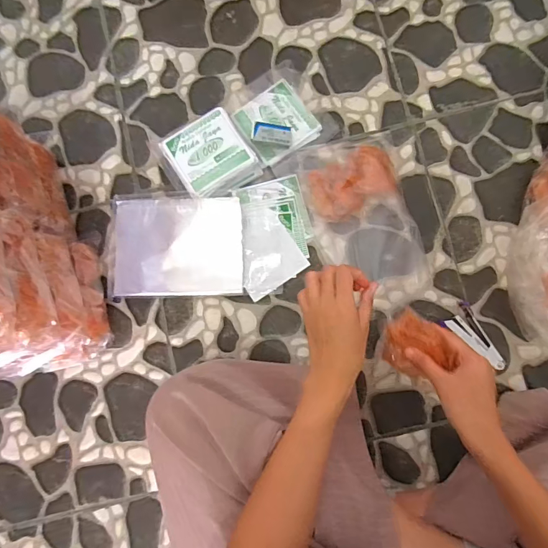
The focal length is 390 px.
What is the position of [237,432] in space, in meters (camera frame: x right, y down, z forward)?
(-0.034, 0.153, 0.375)

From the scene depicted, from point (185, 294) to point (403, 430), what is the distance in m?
0.337

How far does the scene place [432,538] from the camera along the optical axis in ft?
1.241

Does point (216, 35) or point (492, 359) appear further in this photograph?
point (216, 35)

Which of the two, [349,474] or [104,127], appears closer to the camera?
[349,474]

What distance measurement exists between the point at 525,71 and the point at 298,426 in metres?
0.554

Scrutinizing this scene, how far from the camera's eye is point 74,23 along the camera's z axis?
636 millimetres

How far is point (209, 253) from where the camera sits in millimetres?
533

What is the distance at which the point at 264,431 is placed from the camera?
0.380m

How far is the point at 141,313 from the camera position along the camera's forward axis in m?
0.553

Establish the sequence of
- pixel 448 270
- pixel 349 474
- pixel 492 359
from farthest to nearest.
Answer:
pixel 448 270 > pixel 492 359 > pixel 349 474

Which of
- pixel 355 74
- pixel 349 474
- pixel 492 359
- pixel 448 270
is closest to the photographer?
pixel 349 474

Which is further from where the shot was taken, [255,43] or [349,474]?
[255,43]

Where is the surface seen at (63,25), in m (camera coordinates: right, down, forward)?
(-0.312, -0.371, 0.637)

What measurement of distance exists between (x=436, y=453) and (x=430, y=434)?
24mm

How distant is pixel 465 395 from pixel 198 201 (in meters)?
0.390

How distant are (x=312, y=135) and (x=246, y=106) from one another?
0.104 meters

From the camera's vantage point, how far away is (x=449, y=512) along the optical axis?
0.395 metres

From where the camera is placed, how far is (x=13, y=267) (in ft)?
1.315

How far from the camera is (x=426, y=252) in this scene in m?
0.512

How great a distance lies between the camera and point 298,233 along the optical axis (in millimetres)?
541

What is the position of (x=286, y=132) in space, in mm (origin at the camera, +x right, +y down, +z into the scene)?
(20, -191, 544)

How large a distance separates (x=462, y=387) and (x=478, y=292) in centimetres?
18.5
